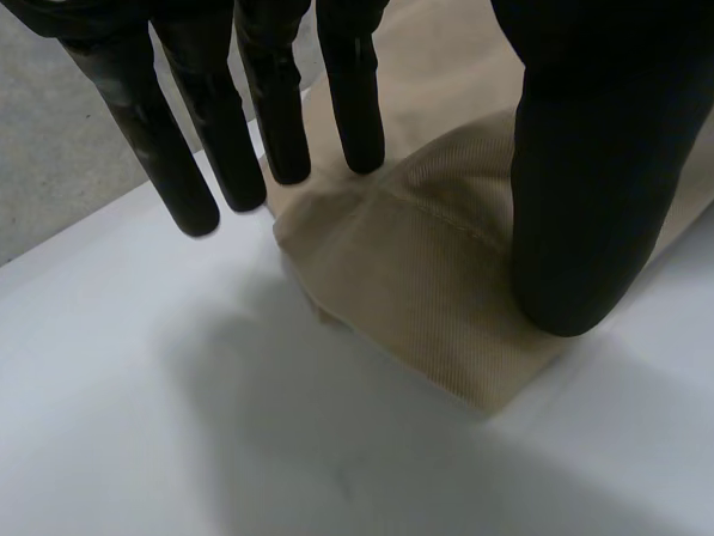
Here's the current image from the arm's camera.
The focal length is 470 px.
point (98, 120) camera depth (cm): 50.6
point (87, 233) depth (from camera) (cm): 47.8
point (6, 226) z distance from camera (cm): 47.6
depth at point (58, 275) (cm): 42.3
lens-to-point (60, 235) distance (cm): 49.6
depth at point (91, 193) (cm): 51.5
point (135, 223) range from camera (cm): 46.6
